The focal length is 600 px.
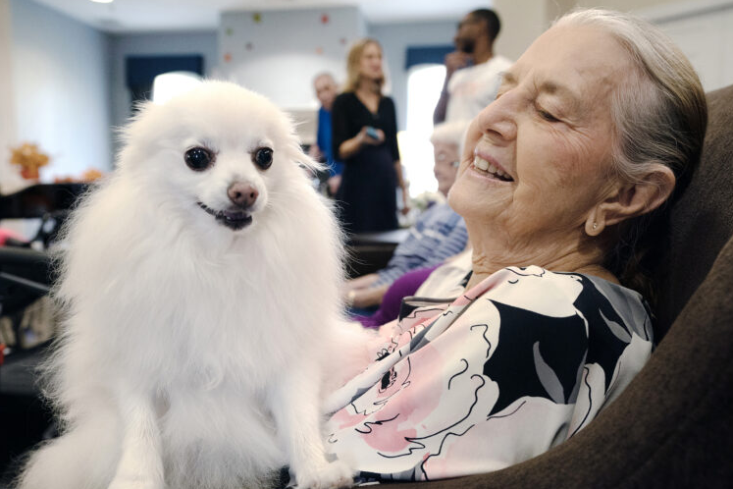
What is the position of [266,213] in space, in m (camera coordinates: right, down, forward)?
(-0.15, -0.05, 0.91)

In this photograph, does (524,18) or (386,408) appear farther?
(524,18)

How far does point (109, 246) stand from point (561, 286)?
0.63m

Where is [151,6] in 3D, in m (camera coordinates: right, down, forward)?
(-3.25, -3.60, 9.05)

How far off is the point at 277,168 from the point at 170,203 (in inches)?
6.8

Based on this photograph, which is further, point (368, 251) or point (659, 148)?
point (368, 251)

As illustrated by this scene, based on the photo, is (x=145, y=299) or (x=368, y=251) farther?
(x=368, y=251)

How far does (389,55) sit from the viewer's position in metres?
10.5

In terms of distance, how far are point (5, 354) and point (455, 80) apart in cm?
230

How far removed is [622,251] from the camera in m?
1.07

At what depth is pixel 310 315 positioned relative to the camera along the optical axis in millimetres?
906

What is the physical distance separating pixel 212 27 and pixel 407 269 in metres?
9.81

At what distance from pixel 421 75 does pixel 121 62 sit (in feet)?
18.1

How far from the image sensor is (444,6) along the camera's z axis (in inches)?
371

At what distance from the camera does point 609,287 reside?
85cm

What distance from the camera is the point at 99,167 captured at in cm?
1068

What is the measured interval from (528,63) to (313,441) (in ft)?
2.32

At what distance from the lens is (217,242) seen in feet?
2.84

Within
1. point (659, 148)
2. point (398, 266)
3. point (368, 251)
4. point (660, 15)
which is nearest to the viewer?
point (659, 148)

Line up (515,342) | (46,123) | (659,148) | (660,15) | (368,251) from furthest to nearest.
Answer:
1. (46,123)
2. (660,15)
3. (368,251)
4. (659,148)
5. (515,342)

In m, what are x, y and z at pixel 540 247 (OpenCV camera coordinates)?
(0.30, 0.01, 1.05)

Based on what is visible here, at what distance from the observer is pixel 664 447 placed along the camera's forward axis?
1.78 ft

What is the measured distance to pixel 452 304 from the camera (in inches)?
36.8
